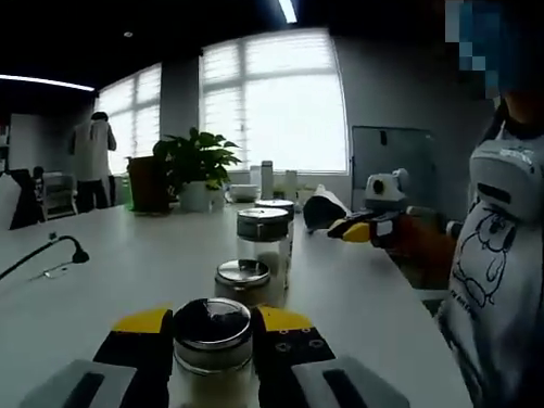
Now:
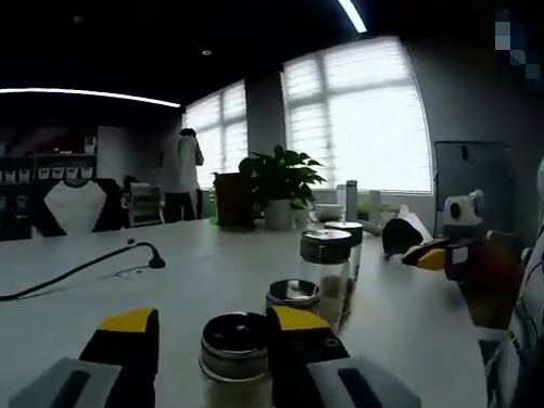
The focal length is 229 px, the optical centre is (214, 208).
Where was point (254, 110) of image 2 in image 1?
[168, 93]
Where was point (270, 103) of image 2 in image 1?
[185, 86]
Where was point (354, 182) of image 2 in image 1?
[270, 163]
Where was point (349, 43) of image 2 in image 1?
[274, 32]
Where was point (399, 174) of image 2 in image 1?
[313, 155]
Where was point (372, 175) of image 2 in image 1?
[287, 156]
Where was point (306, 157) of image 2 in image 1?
[222, 139]
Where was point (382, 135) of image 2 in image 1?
[298, 118]
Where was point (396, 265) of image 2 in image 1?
[321, 238]
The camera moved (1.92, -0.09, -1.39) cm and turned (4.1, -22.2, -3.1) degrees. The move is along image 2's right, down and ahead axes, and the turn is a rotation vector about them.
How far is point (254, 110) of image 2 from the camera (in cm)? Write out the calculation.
Match in image 1: (168, 93)
Lens distortion: too large to triangulate
Estimated depth ~ 306.9 cm
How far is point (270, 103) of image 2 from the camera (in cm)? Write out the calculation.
Match in image 1: (185, 86)
Lens distortion: too large to triangulate
Estimated depth ~ 283.0 cm
